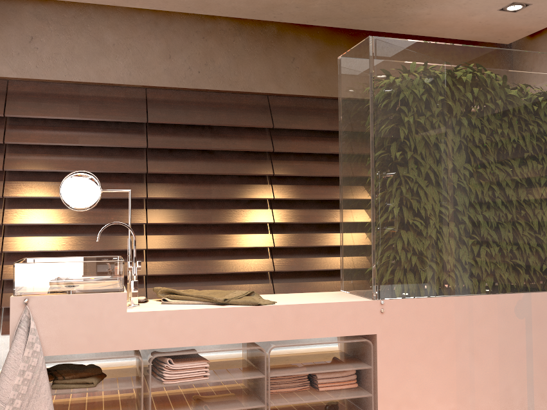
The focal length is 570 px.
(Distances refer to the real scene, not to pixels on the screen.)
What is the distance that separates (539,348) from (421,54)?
5.05 ft

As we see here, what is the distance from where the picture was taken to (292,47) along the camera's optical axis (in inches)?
183

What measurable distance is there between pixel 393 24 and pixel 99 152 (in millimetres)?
2457

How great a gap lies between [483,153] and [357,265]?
2.66ft

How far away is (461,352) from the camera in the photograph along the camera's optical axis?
2.69 metres

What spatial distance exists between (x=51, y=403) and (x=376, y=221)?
5.00 feet

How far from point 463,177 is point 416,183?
25cm

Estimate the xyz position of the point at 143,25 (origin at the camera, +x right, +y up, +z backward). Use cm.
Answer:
(-99, 137, -430)

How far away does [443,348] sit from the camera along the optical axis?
2665mm

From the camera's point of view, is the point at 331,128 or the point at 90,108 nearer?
the point at 90,108

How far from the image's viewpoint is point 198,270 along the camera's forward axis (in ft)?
14.1

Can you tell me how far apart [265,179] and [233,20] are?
1.30 m

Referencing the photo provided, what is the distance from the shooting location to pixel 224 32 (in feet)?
14.7

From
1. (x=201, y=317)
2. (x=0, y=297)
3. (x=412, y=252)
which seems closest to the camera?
(x=201, y=317)

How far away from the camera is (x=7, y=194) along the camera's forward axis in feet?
12.9

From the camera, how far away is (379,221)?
2.58m

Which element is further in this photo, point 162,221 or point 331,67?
point 331,67

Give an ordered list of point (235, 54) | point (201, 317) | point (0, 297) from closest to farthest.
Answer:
point (201, 317)
point (0, 297)
point (235, 54)

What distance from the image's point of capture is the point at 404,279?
2.61 metres

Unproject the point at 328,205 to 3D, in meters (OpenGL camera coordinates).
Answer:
(0.45, -0.01, -4.71)

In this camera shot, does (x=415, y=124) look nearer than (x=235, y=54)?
Yes

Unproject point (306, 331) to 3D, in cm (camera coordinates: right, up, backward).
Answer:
(14, -55, -247)

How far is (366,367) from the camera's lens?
2548 millimetres
